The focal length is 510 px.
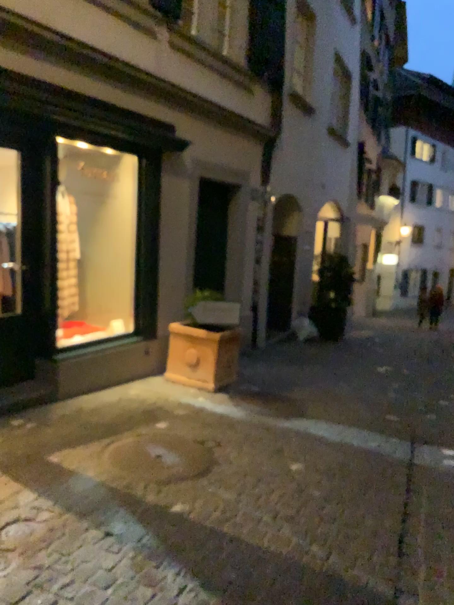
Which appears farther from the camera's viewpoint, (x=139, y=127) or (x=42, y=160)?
(x=139, y=127)

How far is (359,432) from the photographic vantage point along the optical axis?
402 cm

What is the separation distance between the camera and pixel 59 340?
14.5ft

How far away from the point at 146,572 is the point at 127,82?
3.81 m

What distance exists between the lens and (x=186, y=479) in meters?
2.91

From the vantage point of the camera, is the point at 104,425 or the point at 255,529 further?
the point at 104,425

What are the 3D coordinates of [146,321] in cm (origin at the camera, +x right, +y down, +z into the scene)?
(-78, 25, 498)

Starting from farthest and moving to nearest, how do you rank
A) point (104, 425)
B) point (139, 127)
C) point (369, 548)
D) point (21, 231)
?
point (139, 127) > point (21, 231) > point (104, 425) > point (369, 548)

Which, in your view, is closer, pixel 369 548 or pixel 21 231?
pixel 369 548

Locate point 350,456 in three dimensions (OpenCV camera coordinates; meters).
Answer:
(0.85, 1.10, 3.49)

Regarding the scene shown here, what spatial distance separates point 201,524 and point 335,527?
0.68 metres

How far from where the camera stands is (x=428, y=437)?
4.02 metres

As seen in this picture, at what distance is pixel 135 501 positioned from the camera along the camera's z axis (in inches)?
103

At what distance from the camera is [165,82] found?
475 cm

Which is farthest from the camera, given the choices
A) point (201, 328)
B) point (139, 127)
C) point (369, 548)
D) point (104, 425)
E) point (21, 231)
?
point (201, 328)

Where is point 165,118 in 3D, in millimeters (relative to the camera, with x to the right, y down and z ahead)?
(-580, -1703, 4863)

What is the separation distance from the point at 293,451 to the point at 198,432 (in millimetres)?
706

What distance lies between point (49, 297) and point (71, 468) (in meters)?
1.68

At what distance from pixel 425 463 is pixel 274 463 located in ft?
3.61

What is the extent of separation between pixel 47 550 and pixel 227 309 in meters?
3.08

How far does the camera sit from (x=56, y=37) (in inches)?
147

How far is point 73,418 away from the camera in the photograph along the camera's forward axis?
375 centimetres

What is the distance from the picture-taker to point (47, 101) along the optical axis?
368cm
